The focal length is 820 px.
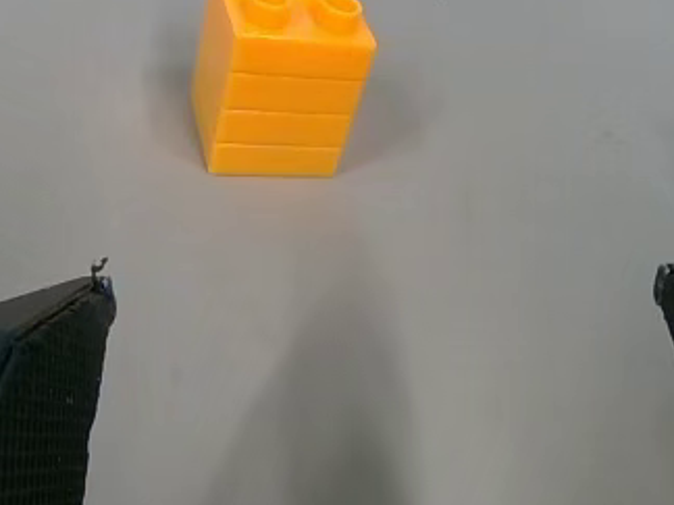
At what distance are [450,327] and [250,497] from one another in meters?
0.064

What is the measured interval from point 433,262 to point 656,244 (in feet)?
0.239

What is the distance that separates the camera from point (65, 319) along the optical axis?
83 millimetres

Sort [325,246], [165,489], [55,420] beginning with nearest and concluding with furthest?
[55,420] → [165,489] → [325,246]

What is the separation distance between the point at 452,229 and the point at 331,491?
8.5 centimetres

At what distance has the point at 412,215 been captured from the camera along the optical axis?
20.5cm

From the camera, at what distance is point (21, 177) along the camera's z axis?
0.585 ft

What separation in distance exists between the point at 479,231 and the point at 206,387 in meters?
0.088

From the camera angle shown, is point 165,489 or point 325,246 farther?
point 325,246

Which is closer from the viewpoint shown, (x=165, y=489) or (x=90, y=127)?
(x=165, y=489)

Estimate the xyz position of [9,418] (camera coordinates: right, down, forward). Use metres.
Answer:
(-0.028, 0.014, 0.068)

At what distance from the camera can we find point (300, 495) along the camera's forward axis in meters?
0.140

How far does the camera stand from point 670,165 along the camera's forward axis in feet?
0.826

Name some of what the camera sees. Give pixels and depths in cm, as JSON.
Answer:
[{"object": "yellow-orange cube", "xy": [279, 69], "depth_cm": 17.3}]

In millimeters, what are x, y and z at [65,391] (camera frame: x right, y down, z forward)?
(-27, 14, 81)

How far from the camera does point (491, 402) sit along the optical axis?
0.545 feet

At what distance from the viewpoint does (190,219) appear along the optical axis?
0.184 metres

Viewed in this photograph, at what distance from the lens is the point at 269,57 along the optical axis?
0.559 ft
